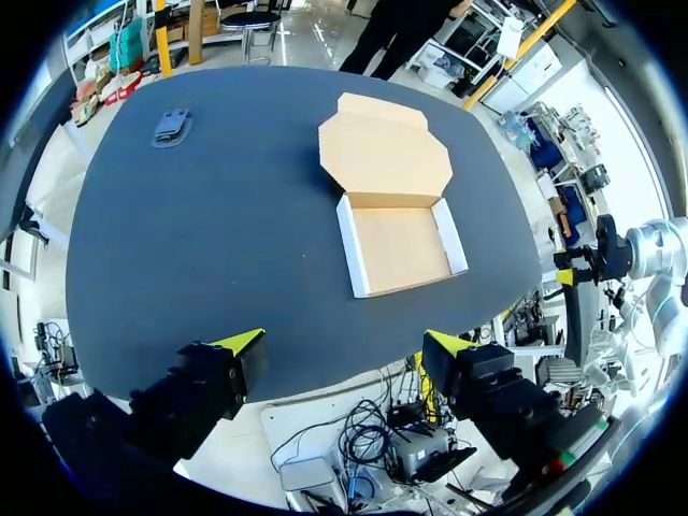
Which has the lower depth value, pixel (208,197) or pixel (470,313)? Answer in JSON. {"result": "pixel (208,197)"}
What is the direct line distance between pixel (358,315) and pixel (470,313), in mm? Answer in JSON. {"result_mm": 233}
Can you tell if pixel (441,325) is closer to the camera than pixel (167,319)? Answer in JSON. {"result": false}
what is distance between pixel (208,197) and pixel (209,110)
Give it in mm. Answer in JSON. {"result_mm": 213}
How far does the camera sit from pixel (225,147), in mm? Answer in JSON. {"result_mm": 311}
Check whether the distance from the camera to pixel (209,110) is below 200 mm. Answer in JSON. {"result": false}
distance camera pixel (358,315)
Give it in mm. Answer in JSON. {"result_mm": 307}
